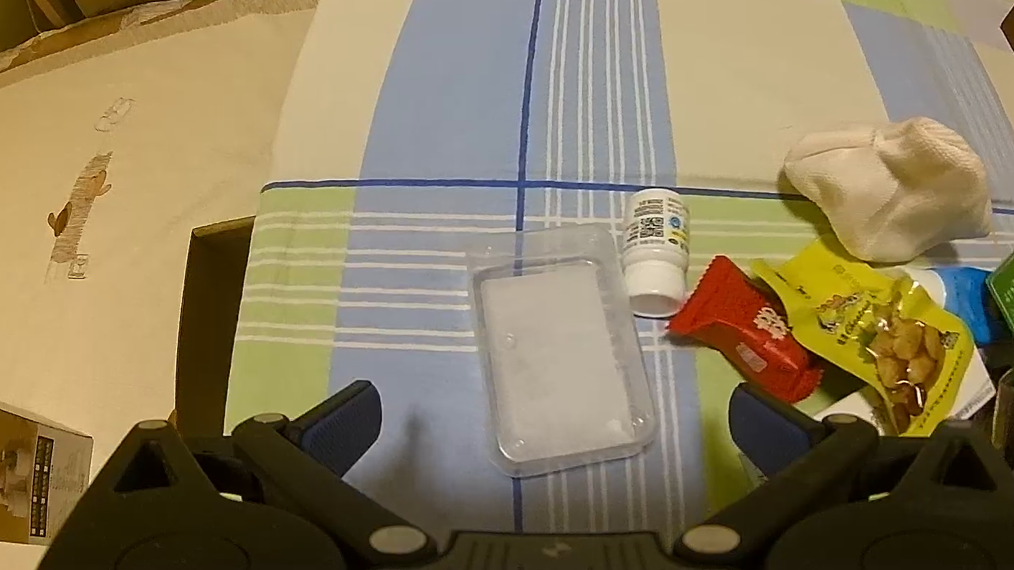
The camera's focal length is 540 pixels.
- If this image were displayed normally, would the red snack pack @ (741, 333) show up on the left or right half? Answer in JSON.
- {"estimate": "right"}
- If the robot was trying to centre the red snack pack @ (741, 333), did its aim overshoot to the right? Answer in JSON.
- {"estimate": "no"}
